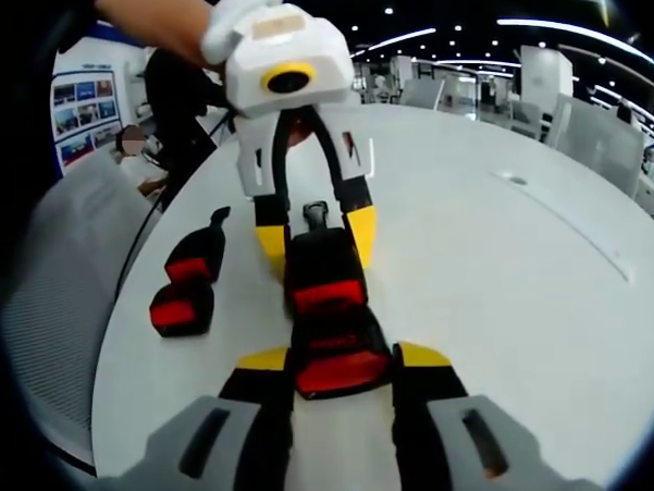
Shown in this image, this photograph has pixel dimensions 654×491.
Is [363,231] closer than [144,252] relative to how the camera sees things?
Yes

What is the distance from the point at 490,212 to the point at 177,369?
34.5cm

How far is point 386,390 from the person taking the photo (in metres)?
0.105

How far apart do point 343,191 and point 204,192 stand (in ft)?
1.211

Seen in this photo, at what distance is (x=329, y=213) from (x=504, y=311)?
0.661 feet

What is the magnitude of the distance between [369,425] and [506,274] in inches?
6.22

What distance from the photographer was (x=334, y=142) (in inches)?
5.72

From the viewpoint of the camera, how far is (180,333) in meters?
0.139

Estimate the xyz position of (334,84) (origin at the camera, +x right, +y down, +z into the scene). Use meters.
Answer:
(0.003, -0.075, 0.088)

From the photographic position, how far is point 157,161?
901mm

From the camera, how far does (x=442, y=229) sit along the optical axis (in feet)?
0.690

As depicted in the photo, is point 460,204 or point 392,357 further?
point 460,204

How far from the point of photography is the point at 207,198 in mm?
373

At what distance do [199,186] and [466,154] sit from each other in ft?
1.921

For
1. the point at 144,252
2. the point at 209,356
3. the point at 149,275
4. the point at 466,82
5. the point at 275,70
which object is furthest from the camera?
the point at 466,82

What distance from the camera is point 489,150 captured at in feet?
1.362

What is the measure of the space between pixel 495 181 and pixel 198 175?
67.7 centimetres

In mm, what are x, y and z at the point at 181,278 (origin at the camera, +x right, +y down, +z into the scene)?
(-129, 29, 172)

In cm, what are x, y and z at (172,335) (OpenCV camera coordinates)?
(-12.2, 7.0, 14.0)

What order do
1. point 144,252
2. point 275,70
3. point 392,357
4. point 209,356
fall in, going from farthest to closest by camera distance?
point 144,252
point 209,356
point 392,357
point 275,70

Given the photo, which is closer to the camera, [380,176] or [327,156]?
[327,156]

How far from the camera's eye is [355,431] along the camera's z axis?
0.293 ft

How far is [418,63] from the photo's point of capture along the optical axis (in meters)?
4.291
